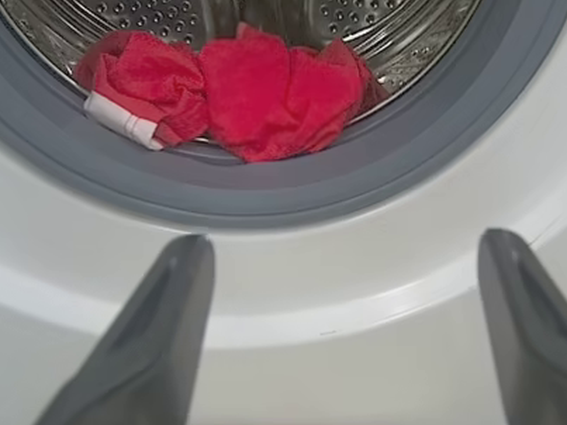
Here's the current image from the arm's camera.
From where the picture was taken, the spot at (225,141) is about 45 centimetres away.
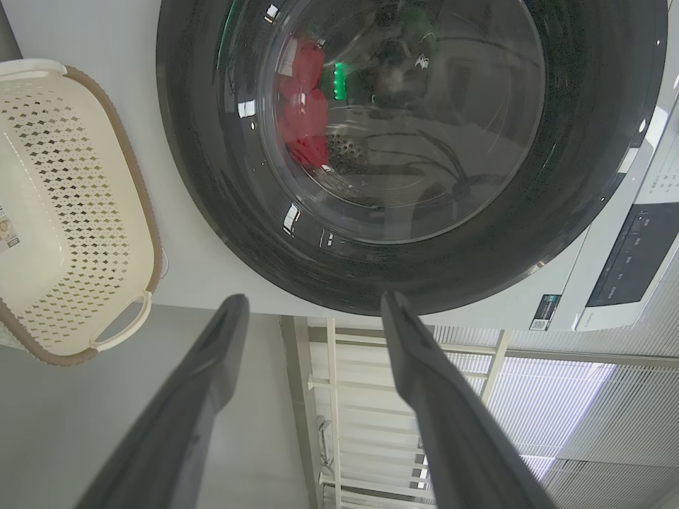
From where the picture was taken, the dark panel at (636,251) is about 45 centimetres away.
